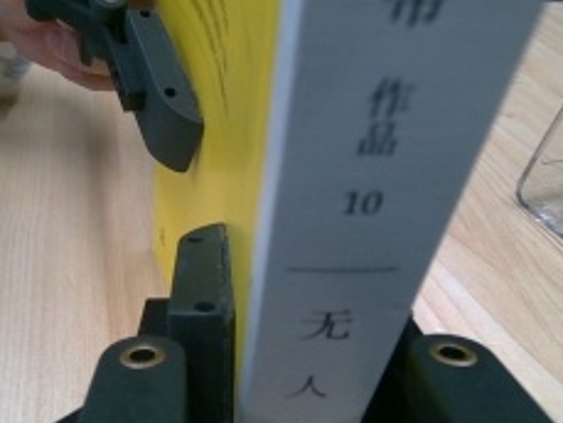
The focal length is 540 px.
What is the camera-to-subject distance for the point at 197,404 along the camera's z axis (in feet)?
0.249

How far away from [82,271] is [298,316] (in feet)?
0.594

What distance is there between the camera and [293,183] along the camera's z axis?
5.2 centimetres

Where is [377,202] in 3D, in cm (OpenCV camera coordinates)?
(0.9, -0.1, 5.4)

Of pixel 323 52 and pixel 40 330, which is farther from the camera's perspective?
pixel 40 330

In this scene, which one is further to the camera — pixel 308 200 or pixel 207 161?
pixel 207 161

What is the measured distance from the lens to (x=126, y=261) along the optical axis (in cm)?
22.8

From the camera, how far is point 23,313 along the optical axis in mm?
199

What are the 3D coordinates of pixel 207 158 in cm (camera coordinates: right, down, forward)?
(-1.6, -1.1, 11.6)

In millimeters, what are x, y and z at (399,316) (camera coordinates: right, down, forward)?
(14, 12, 65)

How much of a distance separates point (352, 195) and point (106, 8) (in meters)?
0.117

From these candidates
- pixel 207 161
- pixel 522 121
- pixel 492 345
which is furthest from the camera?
pixel 522 121

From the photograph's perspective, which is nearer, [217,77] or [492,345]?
[217,77]

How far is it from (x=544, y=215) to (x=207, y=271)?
253 millimetres

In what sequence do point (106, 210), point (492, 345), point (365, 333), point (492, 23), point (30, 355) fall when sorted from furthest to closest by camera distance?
point (106, 210) → point (492, 345) → point (30, 355) → point (365, 333) → point (492, 23)

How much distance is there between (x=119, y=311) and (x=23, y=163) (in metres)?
0.114

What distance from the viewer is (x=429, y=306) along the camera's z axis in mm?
234

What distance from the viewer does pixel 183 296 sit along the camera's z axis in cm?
7.8

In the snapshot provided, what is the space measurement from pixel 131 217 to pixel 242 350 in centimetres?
19.4

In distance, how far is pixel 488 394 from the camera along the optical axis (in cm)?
6.5

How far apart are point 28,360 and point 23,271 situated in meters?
0.046

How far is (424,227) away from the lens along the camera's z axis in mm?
57

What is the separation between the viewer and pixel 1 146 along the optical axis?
0.278 meters
